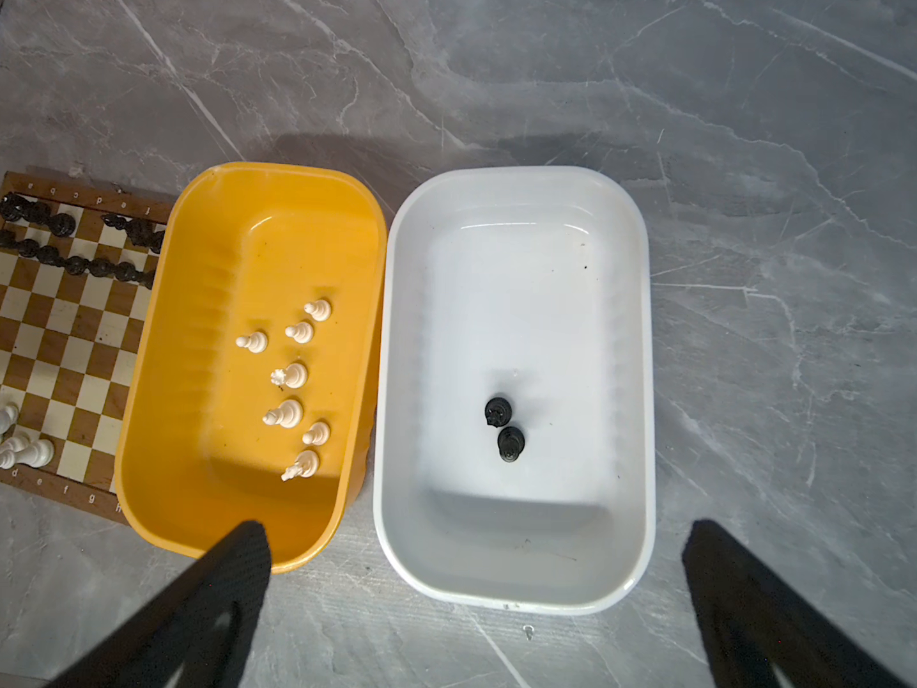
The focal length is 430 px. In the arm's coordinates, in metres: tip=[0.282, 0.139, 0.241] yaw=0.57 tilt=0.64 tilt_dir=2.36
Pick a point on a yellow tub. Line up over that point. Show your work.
Yellow tub: at (273, 172)
Spot straight below the gripper: (520, 420)
Error right in the picture: about -0.166 m
Error up in the picture: about 0.162 m
Picture right, in the arm's axes = (cos(yaw), sin(yaw)) = (cos(0.57), sin(0.57)) = (0.842, 0.540)
Picture up, in the arm's axes = (-sin(yaw), cos(yaw)) = (-0.540, 0.842)
Move = error right * picture right + error up * picture up = -0.166 * (0.842, 0.540) + 0.162 * (-0.540, 0.842) = (-0.227, 0.047) m
Goal = tip + move = (0.282, 0.139) + (-0.227, 0.047) = (0.055, 0.186) m
Length of the move = sqrt((-0.227)^2 + 0.047^2) = 0.232 m
Lined up before moving (within 0.02 m)? 0.232 >= 0.02, so no
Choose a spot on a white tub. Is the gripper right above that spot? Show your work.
White tub: at (512, 172)
Spot straight below the gripper: (520, 420)
Error right in the picture: about 0.000 m
Error up in the picture: about 0.151 m
Picture right, in the arm's axes = (cos(yaw), sin(yaw)) = (cos(0.57), sin(0.57)) = (0.842, 0.540)
Picture up, in the arm's axes = (-sin(yaw), cos(yaw)) = (-0.540, 0.842)
Move = error right * picture right + error up * picture up = 0.000 * (0.842, 0.540) + 0.151 * (-0.540, 0.842) = (-0.082, 0.127) m
Goal = tip + move = (0.282, 0.139) + (-0.082, 0.127) = (0.200, 0.266) m
Length of the move = sqrt((-0.082)^2 + 0.127^2) = 0.151 m
Lined up (within 0.02 m)? 0.151 >= 0.02, so no
